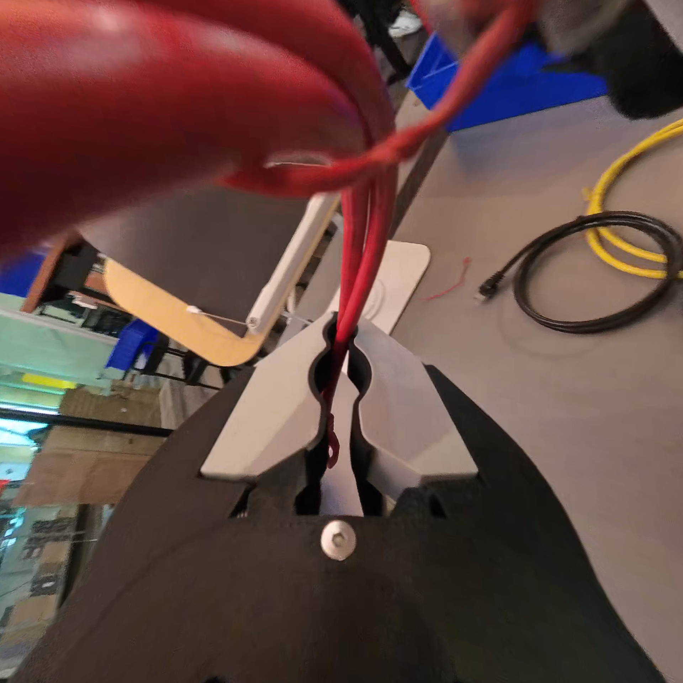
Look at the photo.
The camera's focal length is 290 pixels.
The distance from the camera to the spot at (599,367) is 23.9 centimetres.
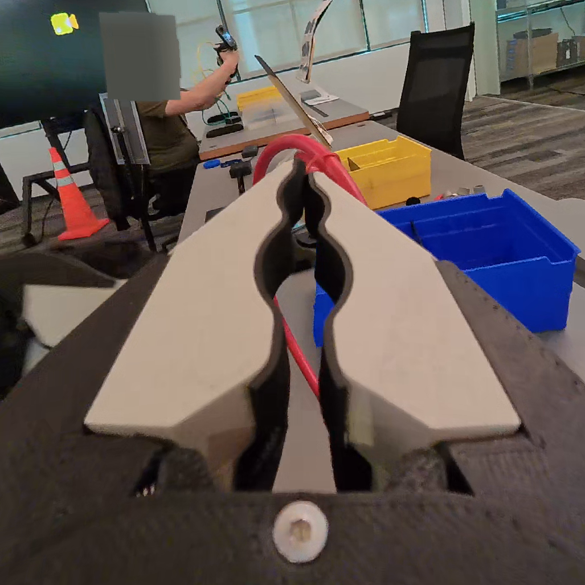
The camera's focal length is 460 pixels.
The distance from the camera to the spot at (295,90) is 403.8 centimetres.
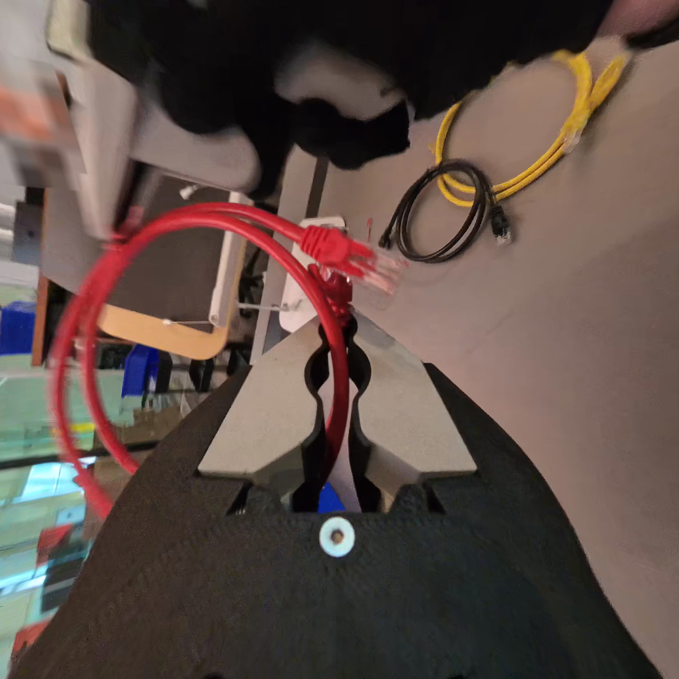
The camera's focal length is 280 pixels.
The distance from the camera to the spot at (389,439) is 7.0 centimetres.
